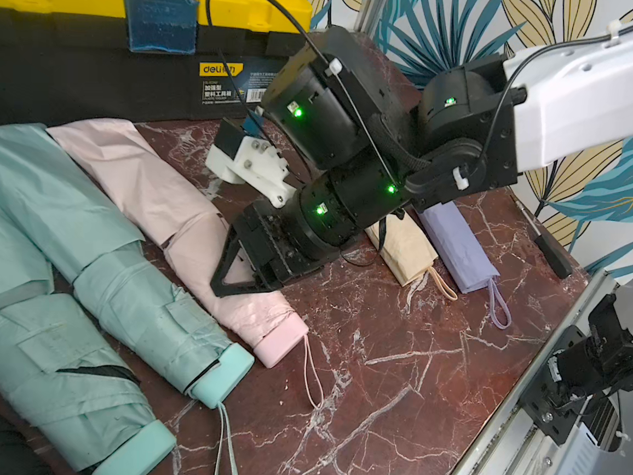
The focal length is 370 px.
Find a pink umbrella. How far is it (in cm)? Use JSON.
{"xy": [246, 316], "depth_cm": 35.1}
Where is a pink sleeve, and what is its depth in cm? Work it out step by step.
Pixel: (122, 171)
Edges: (88, 120), (292, 349)
Size in the image = √((292 − 88)² + (349 − 120)²) = 307 px
Actual size ≈ 32.4 cm
Distance = focal length × actual size ÷ size in the image = 370 × 32.4 ÷ 307 = 39.0 cm
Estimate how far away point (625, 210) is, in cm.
67.5
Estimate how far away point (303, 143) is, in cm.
26.2
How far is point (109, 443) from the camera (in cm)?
26.7
